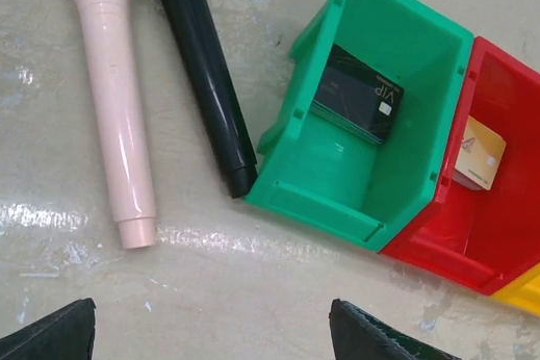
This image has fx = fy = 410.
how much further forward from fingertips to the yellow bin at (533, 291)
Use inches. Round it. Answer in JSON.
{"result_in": 5}
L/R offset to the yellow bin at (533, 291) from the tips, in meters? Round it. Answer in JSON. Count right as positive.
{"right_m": 0.27}
